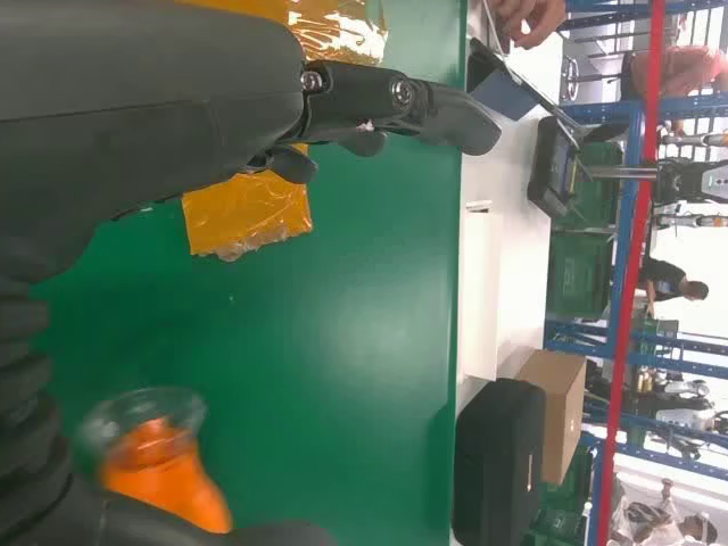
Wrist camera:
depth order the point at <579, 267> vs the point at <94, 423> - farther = point at <579, 267>
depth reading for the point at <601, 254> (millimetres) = 2107
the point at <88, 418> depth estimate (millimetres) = 300
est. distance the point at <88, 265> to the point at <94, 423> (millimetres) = 94
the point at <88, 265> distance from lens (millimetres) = 290
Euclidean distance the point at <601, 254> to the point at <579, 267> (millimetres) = 106
